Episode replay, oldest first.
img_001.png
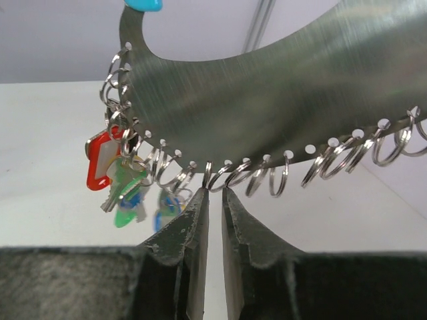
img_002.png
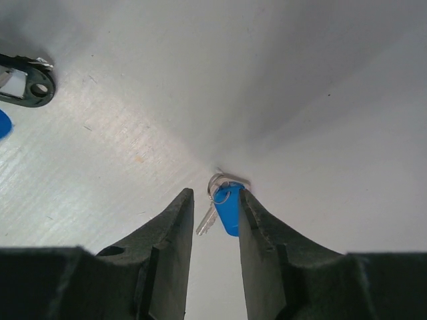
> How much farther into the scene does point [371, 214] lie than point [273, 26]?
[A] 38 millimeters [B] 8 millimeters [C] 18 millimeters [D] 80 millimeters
[D]
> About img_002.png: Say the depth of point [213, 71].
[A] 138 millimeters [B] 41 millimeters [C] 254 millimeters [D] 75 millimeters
[A]
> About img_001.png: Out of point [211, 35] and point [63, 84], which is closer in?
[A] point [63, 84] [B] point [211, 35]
[A]
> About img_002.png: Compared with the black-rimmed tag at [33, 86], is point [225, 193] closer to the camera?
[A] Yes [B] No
[B]
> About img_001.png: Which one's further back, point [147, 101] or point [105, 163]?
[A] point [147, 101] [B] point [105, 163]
[B]
